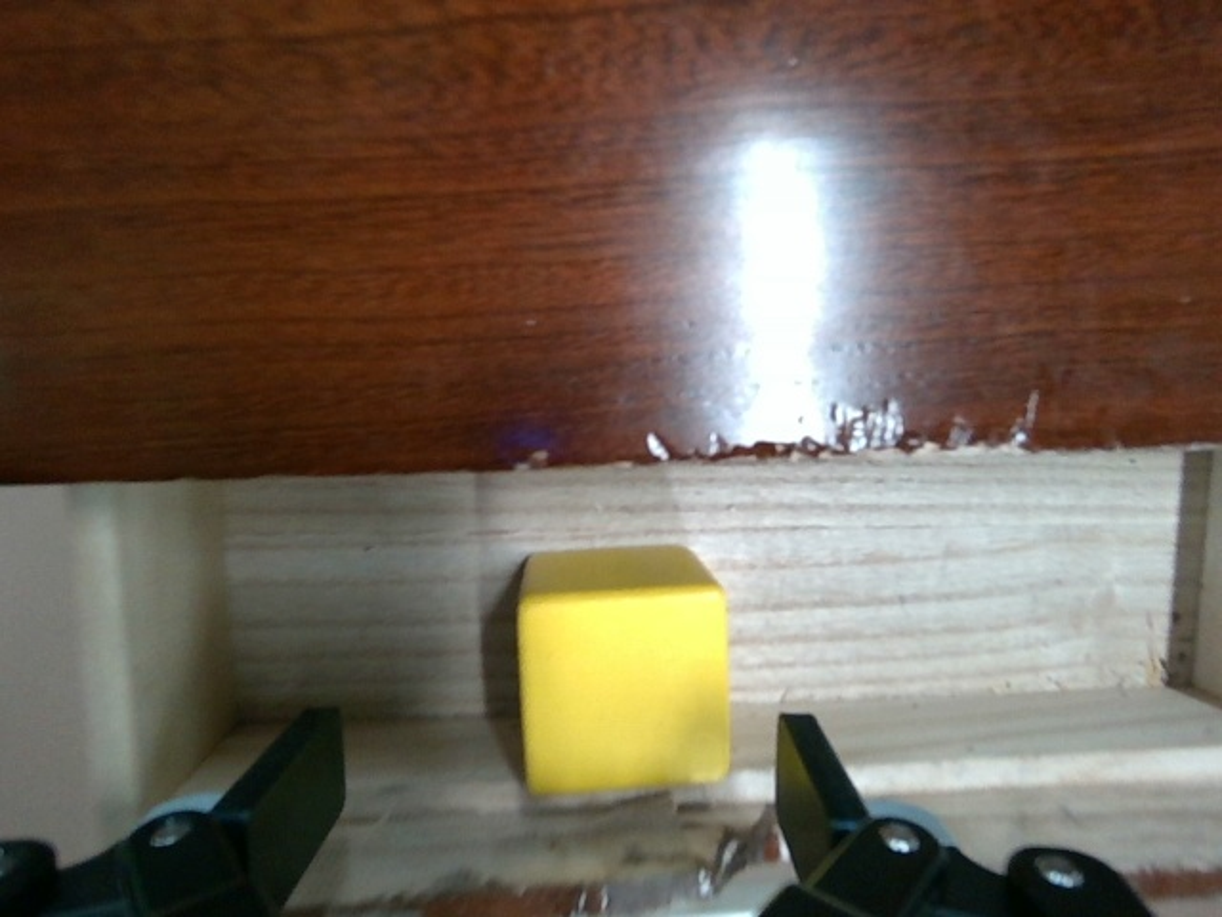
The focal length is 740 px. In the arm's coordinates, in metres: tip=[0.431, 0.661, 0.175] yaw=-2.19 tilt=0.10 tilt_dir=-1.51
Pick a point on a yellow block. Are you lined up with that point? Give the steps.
Yellow block: at (623, 665)
Where the gripper would land: (566, 715)
Error right in the image ≈ 0.013 m
Error up in the image ≈ 0.011 m
Image right, in the arm's axes = (cos(yaw), sin(yaw)) = (cos(-2.19), sin(-2.19)) = (-0.580, -0.814)
Image up, in the arm's axes = (-sin(yaw), cos(yaw)) = (0.814, -0.580)
Move = error right × image right + error up × image up = 0.013 × (-0.580, -0.814) + 0.011 × (0.814, -0.580) = (0.001, -0.017) m
Target = tip + move = (0.431, 0.661) + (0.001, -0.017) = (0.432, 0.644) m
Distance to move = √(0.001² + (-0.017)²) = 0.017 m
Lined up (within 0.02 m)? 0.017 < 0.02, so yes
